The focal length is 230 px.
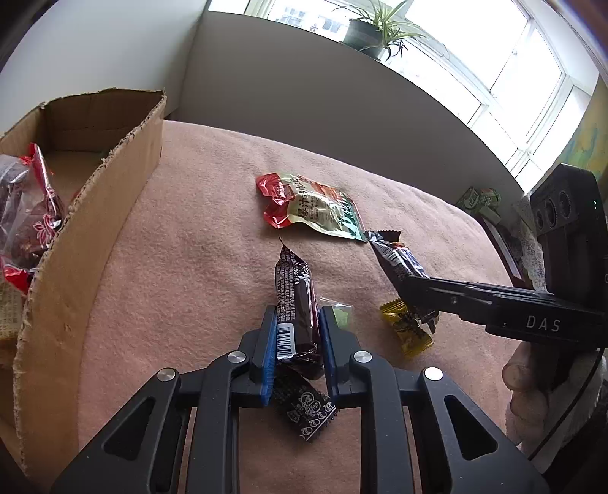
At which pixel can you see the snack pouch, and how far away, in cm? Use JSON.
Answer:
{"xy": [315, 207], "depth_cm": 19.0}

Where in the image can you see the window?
(494, 57)

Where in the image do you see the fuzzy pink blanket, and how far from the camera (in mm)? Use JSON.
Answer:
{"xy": [198, 274], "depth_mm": 131}

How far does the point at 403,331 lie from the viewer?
153mm

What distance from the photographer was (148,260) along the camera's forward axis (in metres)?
0.122

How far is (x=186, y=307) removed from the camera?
0.383ft

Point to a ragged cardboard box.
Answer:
[87, 213]

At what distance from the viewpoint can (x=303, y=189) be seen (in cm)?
19.1

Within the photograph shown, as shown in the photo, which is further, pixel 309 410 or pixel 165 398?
pixel 309 410

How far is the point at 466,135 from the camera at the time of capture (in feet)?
1.938

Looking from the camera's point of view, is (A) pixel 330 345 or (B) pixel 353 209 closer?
(A) pixel 330 345

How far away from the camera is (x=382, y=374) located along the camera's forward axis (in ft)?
0.226

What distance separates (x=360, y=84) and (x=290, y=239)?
1.946 feet

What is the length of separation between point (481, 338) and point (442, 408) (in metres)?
0.220

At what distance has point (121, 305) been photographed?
0.327 ft

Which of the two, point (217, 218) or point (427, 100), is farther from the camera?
point (427, 100)

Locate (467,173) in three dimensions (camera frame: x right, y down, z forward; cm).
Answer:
(66.2, -31.4, 71.0)

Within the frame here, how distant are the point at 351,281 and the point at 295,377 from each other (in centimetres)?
8.7

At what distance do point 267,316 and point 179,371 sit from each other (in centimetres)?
5.5

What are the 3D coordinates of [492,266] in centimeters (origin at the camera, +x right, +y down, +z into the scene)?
(34.4, 2.5, 31.2)

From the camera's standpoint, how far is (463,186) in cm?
76.3
